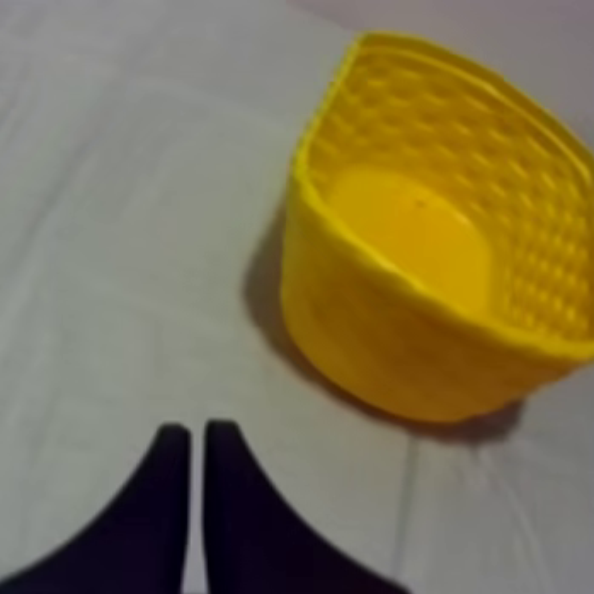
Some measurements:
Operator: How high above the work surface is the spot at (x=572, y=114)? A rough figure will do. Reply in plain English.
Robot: Relative to the work surface, the height of the spot at (x=572, y=114) is 1 inch.
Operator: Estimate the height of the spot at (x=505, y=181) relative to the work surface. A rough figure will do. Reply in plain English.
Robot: Relative to the work surface, the height of the spot at (x=505, y=181) is 2 inches.
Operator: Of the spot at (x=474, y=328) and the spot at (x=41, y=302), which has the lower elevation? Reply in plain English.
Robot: Of the spot at (x=474, y=328) and the spot at (x=41, y=302), the spot at (x=41, y=302) is lower.
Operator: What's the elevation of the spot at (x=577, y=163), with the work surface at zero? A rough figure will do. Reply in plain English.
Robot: The spot at (x=577, y=163) is 4 inches above the work surface.
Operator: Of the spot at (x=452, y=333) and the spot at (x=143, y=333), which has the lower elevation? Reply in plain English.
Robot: The one that's lower is the spot at (x=143, y=333).
